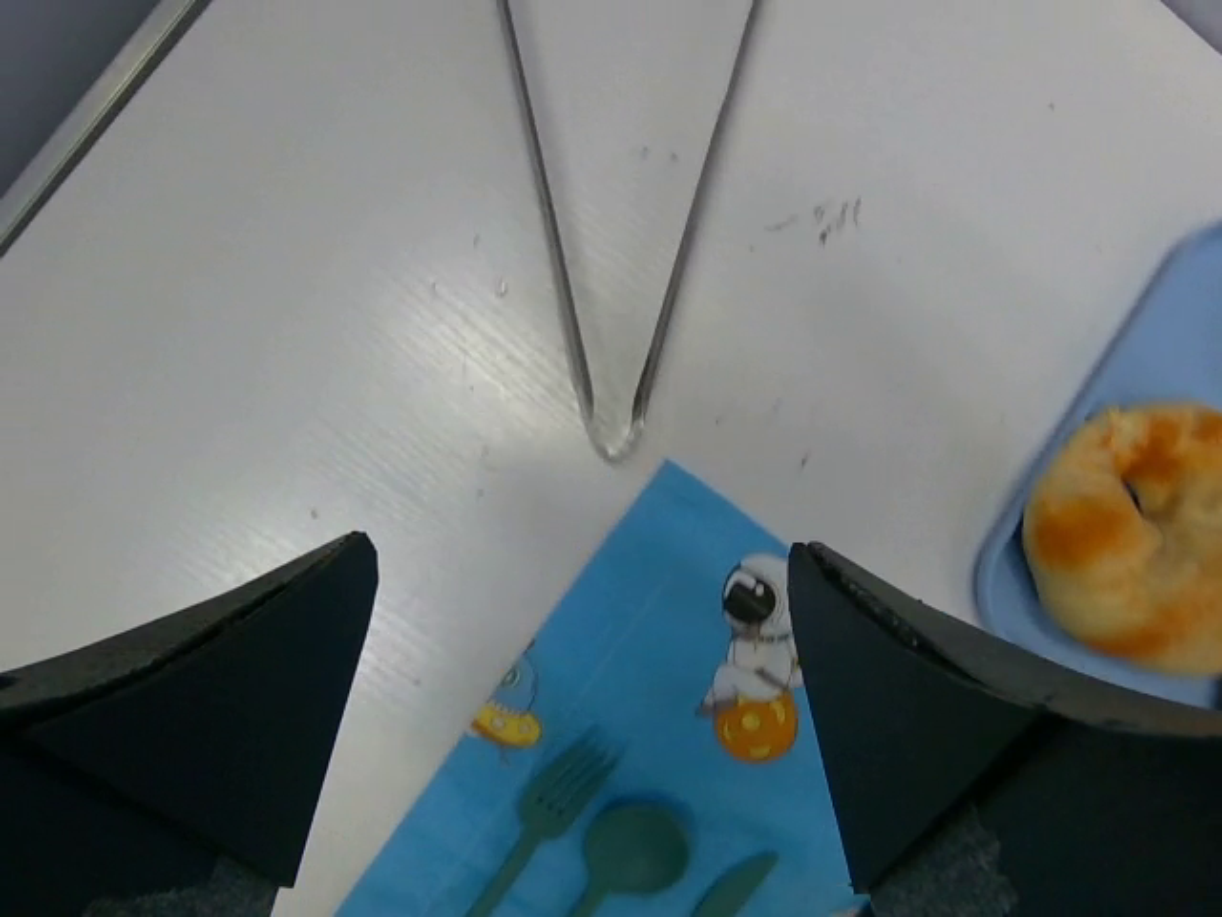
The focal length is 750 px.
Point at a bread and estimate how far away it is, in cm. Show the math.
Position in the image: (1121, 520)
Opposite edges: (1121, 411), (1121, 658)
Span in the image = 658 − 411 = 247 px
True span ≈ 9.9 cm
Depth = focal length × true span / span in the image = 750 × 9.9 / 247 = 30.1 cm
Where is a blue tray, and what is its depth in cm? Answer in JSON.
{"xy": [1165, 354], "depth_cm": 32.6}
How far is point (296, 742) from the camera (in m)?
0.115
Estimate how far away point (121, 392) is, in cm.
28.7
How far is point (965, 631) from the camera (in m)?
0.097
